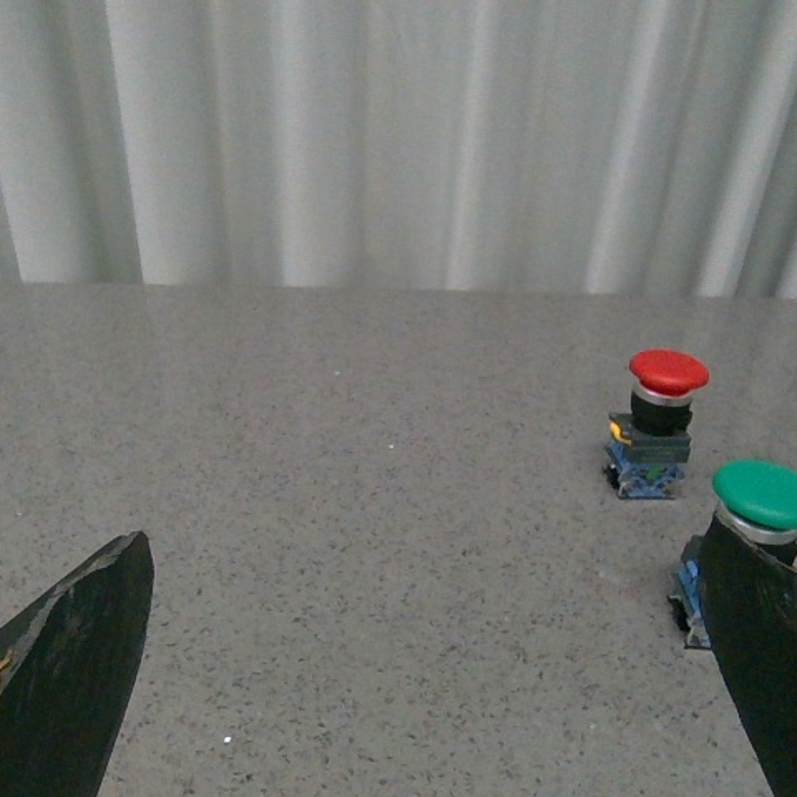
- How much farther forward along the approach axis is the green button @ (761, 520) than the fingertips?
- 10.8 centimeters more.
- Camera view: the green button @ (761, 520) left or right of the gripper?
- Looks like right.
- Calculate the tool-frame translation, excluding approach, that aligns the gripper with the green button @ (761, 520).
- The gripper should go 13.9 centimeters to the right and 8.5 centimeters down.
